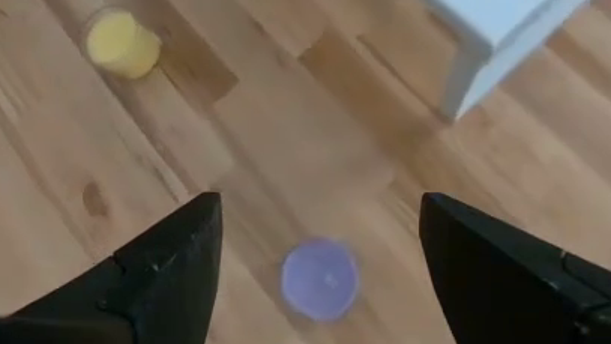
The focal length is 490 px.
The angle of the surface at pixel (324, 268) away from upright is 87 degrees.
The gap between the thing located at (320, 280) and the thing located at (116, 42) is 0.187 m.
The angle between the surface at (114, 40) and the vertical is 85 degrees.
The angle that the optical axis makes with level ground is 78 degrees.
